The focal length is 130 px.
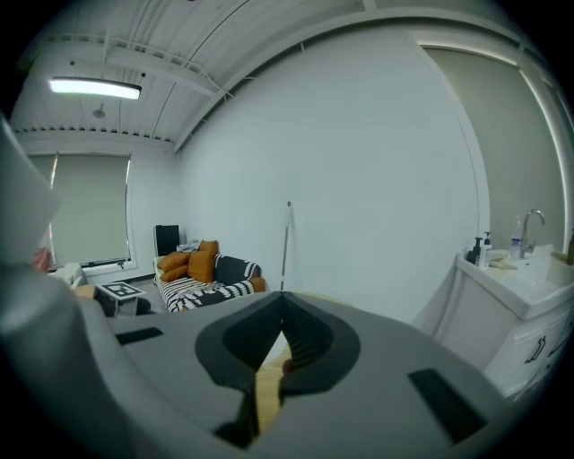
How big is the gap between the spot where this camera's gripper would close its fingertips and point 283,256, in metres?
0.807

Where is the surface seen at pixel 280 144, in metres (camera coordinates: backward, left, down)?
(-0.916, 0.049, -0.620)

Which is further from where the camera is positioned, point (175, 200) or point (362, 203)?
point (175, 200)

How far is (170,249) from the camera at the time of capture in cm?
184.5

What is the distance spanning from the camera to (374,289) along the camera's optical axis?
651 millimetres

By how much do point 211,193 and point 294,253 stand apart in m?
1.273

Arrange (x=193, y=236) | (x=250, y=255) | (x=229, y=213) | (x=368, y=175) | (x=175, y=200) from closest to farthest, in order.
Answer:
1. (x=368, y=175)
2. (x=250, y=255)
3. (x=229, y=213)
4. (x=193, y=236)
5. (x=175, y=200)

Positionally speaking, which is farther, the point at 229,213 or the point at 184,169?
the point at 184,169

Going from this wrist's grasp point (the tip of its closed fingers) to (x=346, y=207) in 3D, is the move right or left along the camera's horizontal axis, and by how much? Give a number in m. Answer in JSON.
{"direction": "right", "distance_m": 0.339}

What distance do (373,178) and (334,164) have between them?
238mm

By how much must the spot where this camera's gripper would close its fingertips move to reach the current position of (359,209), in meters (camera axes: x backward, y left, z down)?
(-0.574, -0.397, -0.155)

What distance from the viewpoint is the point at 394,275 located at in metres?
0.591

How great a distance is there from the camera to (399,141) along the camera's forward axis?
0.515 metres

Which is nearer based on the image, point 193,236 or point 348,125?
point 348,125

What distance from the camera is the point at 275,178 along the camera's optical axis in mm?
962

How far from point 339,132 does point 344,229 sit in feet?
1.910

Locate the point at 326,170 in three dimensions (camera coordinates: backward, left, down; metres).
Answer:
(-0.760, -0.233, -0.343)

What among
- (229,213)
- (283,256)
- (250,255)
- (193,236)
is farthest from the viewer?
(193,236)

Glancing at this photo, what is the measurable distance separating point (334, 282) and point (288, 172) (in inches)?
30.97

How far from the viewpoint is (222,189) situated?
134.9 cm

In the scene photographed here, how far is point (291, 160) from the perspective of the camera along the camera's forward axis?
0.877 metres

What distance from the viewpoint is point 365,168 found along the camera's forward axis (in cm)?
63.8

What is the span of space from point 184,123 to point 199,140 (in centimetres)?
62.4

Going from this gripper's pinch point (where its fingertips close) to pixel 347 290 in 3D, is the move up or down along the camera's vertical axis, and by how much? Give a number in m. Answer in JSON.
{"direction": "down", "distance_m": 0.319}

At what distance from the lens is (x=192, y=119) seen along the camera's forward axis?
160.7cm

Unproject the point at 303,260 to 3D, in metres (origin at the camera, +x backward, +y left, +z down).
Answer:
(-0.891, -0.112, 0.216)

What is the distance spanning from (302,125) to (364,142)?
0.442m
